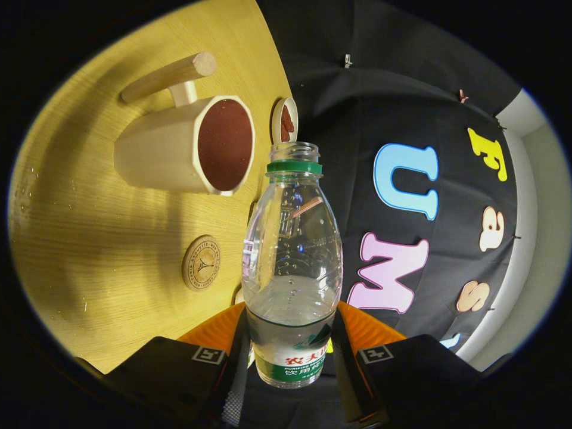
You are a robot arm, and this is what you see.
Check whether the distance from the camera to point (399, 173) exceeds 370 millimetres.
yep
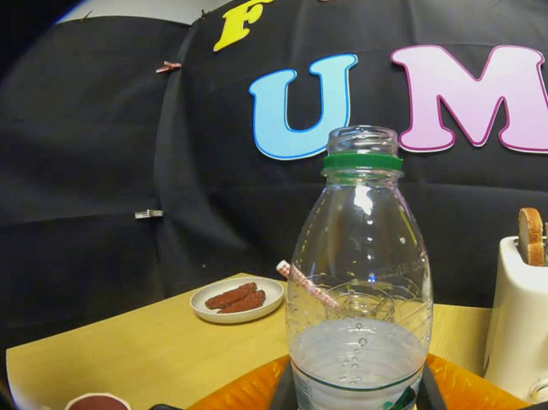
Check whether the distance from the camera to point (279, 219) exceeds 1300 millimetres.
nope
